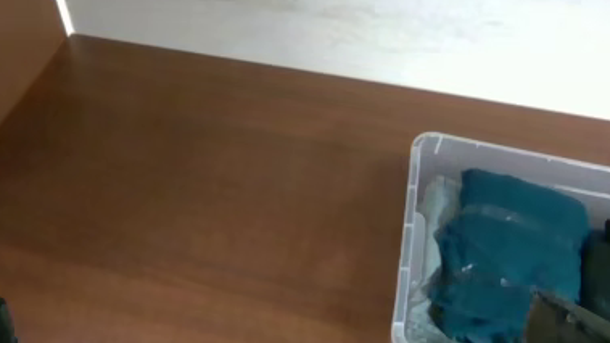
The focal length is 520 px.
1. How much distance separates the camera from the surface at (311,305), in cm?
62.8 cm.
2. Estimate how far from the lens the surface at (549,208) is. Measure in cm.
57.4 cm.
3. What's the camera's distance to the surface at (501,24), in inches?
29.5 in.
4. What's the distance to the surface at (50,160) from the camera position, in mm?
739 mm.
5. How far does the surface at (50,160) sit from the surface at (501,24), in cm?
67.8 cm.
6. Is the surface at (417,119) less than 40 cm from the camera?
No.
